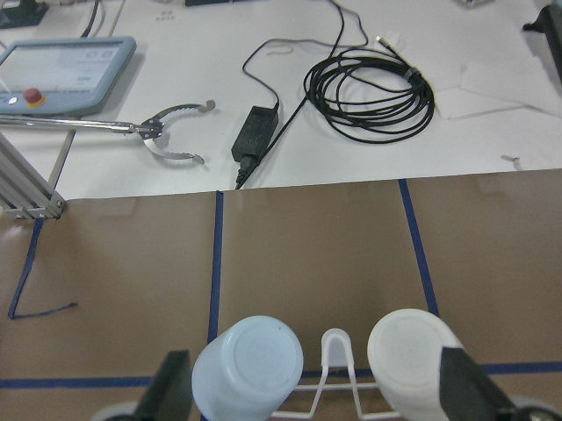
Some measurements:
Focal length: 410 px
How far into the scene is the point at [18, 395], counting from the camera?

42.1 centimetres

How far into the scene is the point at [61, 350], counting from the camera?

44.4 centimetres

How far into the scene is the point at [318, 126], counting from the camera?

69.3 centimetres

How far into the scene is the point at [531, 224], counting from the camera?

47.3 centimetres

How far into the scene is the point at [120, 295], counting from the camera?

47.3 centimetres

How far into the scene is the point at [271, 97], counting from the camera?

74.4 centimetres

